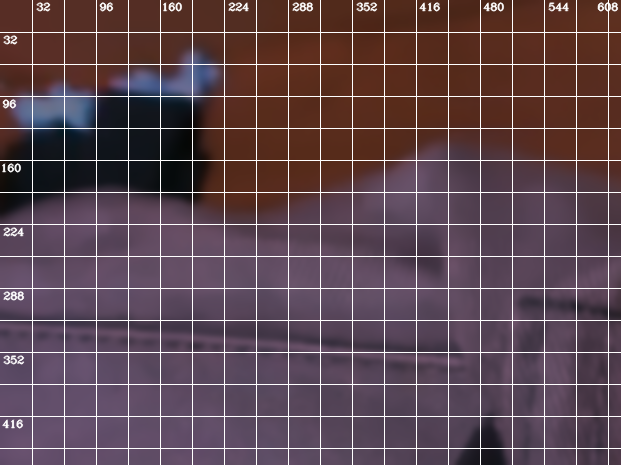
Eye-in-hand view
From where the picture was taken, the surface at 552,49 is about 31.5 inches away.
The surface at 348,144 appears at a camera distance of 34.5 inches.
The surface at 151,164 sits 37.6 inches from the camera.
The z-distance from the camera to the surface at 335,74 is 36.5 inches.
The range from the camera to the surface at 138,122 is 39.1 inches.
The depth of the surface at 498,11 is 33.6 inches.
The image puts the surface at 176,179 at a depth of 37.9 inches.
